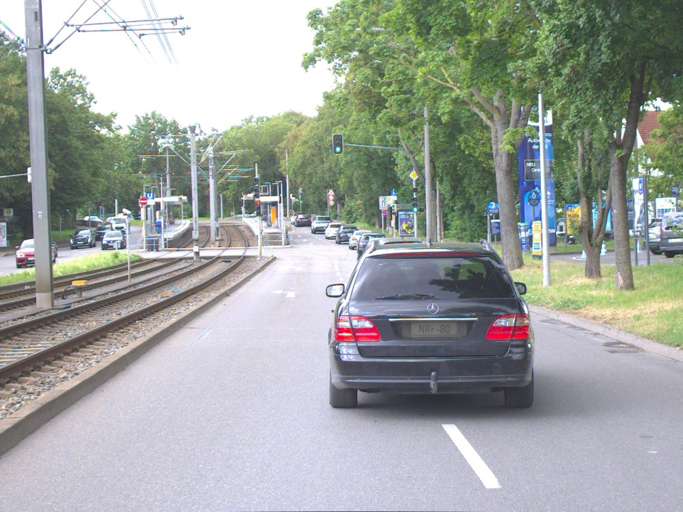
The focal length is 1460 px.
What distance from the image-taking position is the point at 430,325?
11619 millimetres

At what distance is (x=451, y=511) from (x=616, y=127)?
67.2 feet

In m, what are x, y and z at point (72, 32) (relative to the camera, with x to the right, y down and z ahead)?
(-5.60, -4.61, 30.43)

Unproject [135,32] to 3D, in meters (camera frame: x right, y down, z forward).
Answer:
(-4.43, -4.79, 31.49)

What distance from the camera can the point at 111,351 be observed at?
750 inches

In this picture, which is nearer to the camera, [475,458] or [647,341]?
[475,458]

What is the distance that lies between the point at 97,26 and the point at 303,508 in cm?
2431

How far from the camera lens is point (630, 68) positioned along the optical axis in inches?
972

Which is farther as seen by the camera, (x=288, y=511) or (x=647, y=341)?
(x=647, y=341)

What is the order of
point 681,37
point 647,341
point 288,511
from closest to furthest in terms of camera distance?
point 288,511 < point 647,341 < point 681,37

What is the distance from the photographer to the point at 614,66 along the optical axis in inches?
926

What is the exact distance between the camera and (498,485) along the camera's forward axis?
30.2 feet

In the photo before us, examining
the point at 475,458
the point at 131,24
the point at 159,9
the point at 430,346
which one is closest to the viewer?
the point at 475,458

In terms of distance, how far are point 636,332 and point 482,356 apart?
386 inches

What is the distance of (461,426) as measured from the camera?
472 inches

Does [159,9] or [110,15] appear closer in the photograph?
[110,15]

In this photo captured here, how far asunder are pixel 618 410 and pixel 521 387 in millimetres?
1687

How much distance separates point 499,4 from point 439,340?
53.6ft

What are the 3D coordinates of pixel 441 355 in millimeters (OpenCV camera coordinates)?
(794, 786, 11611)

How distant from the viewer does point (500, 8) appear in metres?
27.0

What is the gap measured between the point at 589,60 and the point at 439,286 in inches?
661

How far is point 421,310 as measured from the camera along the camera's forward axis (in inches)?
459

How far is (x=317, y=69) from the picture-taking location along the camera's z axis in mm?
46655
